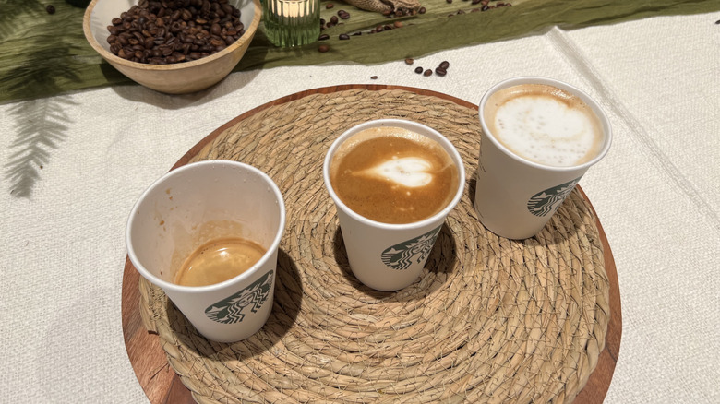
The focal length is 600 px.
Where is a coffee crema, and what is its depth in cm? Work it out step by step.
Position in the image: (393, 175)
Endpoints: (330, 166), (457, 184)
Apparent size = √((457 − 330)² + (184 − 166)²) = 128 px
Physical size ≈ 7.2 cm
Depth = focal length × physical size ÷ apparent size = 600 × 7.2 ÷ 128 = 33.8 cm
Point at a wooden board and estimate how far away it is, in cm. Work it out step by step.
Position in the image: (174, 387)
Endpoints: (122, 303), (617, 284)
Apparent size = √((617 − 122)² + (303 − 284)²) = 495 px
Physical size ≈ 29.3 cm
Depth = focal length × physical size ÷ apparent size = 600 × 29.3 ÷ 495 = 35.5 cm
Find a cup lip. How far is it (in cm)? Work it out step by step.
Position in the image: (215, 285)
Endpoints: (130, 259), (282, 198)
Apparent size = √((282 − 130)² + (259 − 198)²) = 164 px
Physical size ≈ 8.0 cm
Depth = focal length × physical size ÷ apparent size = 600 × 8.0 ÷ 164 = 29.3 cm
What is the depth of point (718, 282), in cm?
45.2
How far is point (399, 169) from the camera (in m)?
0.347
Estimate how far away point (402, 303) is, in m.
0.379
